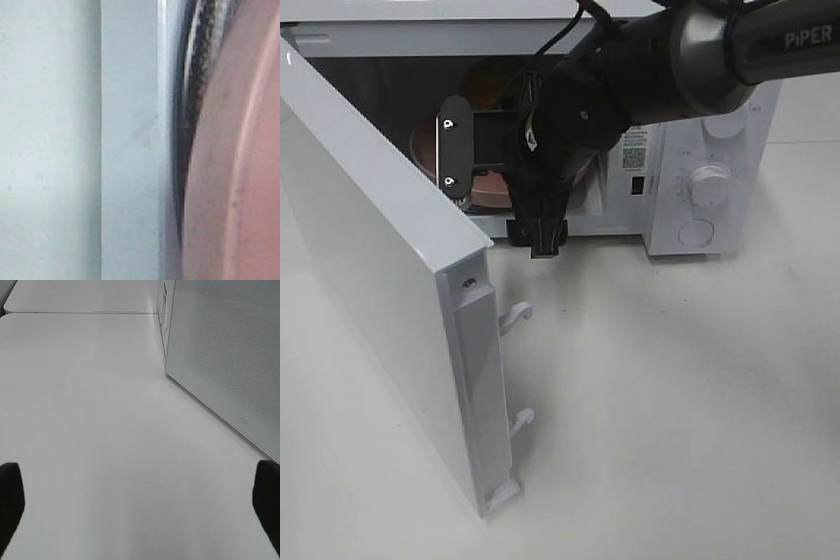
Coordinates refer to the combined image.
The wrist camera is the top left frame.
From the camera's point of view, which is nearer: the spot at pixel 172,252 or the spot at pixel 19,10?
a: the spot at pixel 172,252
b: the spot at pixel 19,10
a
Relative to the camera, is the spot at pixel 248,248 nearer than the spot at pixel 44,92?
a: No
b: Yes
b
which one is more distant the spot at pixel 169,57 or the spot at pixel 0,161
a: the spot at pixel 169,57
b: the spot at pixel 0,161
b
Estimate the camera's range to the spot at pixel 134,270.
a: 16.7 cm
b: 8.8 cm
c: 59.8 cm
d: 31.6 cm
a
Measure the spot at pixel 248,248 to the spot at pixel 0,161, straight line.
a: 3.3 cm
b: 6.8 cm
b
